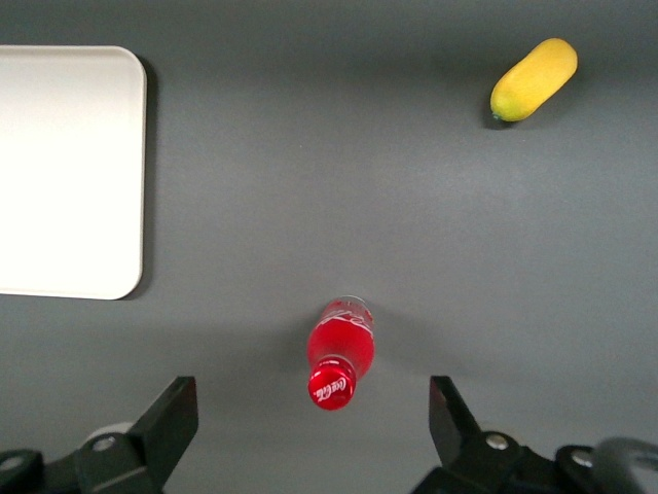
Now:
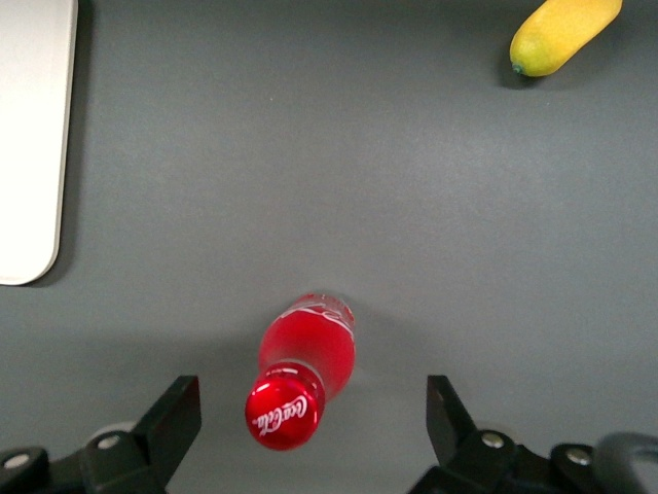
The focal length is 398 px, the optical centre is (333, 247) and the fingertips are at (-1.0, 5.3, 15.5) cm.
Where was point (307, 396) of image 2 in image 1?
[346, 377]
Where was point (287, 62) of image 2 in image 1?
[312, 115]
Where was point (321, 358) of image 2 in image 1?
[352, 353]
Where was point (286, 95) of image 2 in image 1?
[312, 142]
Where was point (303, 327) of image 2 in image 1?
[339, 332]
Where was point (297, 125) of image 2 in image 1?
[322, 165]
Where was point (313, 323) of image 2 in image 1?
[344, 328]
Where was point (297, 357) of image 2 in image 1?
[337, 353]
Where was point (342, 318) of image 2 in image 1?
[364, 321]
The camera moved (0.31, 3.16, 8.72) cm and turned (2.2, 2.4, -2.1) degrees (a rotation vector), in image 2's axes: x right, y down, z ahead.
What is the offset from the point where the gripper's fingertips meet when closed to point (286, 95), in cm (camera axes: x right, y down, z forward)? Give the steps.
In image 1: (312, 142)
Lens distortion: small
Without the rotation = (312, 142) rotated by (-2.2, -2.4, 2.1) degrees = (299, 157)
Parallax in y = 157 - 95 = 62 px
Pixels from centre = 157 - 247 = -90 px
Depth = (focal length × move down - pixels from centre × move ahead) / parallax = (398 × 3.16 - (-90) × 8.72) / 62 = (1257.68 - (-784.8)) / 62 = 2042.48 / 62 = 32.9 cm
Right of the camera ≈ -4.0 cm
Down from the camera ≈ -12.7 cm
From the fingertips = (right, down, depth) - fingertips = (-4.0, -12.7, 32.9) - (-1.0, 5.3, 15.5) = (-3.0, -18.0, 17.4) cm
If I closed now, would that point be between the fingertips? no
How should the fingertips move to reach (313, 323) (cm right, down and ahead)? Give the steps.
In image 1: (344, 328)
Lens distortion: small
Without the rotation = (344, 328) rotated by (-2.2, -2.4, 2.1) degrees = (324, 344)
Parallax in y = 344 - 323 = 21 px
Pixels from centre = 344 - 247 = 97 px
Depth = (focal length × move down - pixels from centre × move ahead) / parallax = (398 × 3.16 - 97 × 8.72) / 21 = (1257.68 - 845.84) / 21 = 411.84 / 21 = 19.6 cm
Right of the camera = (x - centre x) × depth / focal length = (313 - 333) × 19.6 / 398 = -1.0 cm
Down from the camera = (y - centre y) × depth / focal length = (323 - 247) × 19.6 / 398 = 3.7 cm
From the fingertips = (right, down, depth) - fingertips = (-1.0, 3.7, 19.6) - (-1.0, 5.3, 15.5) = (0.0, -1.6, 4.1) cm
If I closed now, would that point be between the fingertips? no
